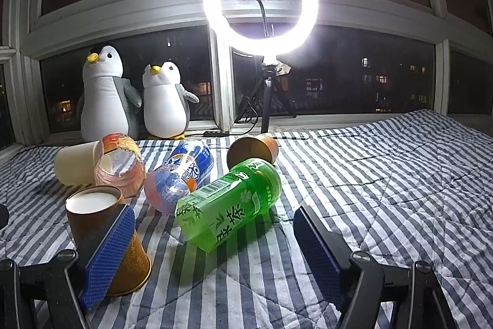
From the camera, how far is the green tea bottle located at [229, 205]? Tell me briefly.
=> From the lens, the green tea bottle located at [229, 205] is about 8.9 inches away.
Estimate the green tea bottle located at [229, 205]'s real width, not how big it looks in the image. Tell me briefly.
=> Edge to edge, the green tea bottle located at [229, 205] spans 2.2 inches.
